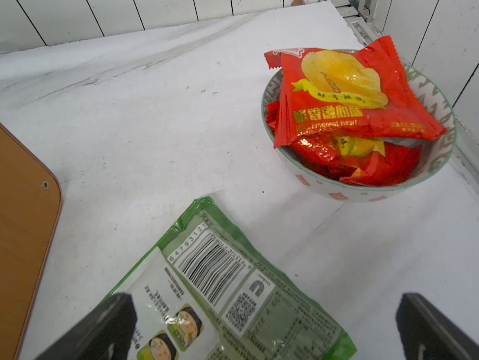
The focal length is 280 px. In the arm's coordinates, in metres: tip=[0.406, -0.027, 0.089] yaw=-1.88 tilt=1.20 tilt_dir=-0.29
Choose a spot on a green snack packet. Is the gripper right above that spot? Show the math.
Green snack packet: at (236, 297)
Spot straight below the gripper: (273, 343)
Error right in the image ≈ -0.020 m
Error up in the image ≈ 0.020 m
Image right, in the arm's axes = (cos(yaw), sin(yaw)) = (cos(-1.88), sin(-1.88)) = (-0.304, -0.953)
Image up, in the arm's axes = (-sin(yaw), cos(yaw)) = (0.953, -0.304)
Move = error right * image right + error up * image up = -0.020 * (-0.304, -0.953) + 0.020 * (0.953, -0.304) = (0.025, 0.013) m
Target = tip + move = (0.406, -0.027) + (0.025, 0.013) = (0.431, -0.014) m
Distance to move = sqrt(0.025^2 + 0.013^2) = 0.028 m
Lined up (within 0.02 m)? 0.028 >= 0.02, so no
